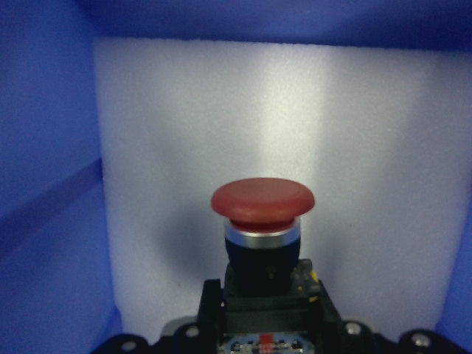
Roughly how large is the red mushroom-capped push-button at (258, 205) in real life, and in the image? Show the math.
True size ≈ 4.1 cm
Edge pixels: (212, 205), (313, 205)
Size in pixels = 313 - 212 = 101 px
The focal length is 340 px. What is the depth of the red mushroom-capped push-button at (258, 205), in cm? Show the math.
Depth = focal length × true size / size in pixels = 340 × 4.1 / 101 = 13.8 cm
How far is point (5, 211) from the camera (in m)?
0.101
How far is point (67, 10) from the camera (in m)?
0.124
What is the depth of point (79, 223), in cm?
14.5
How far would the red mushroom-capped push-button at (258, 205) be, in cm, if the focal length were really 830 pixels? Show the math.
Depth = focal length × true size / size in pixels = 830 × 4.1 / 101 = 33.7 cm
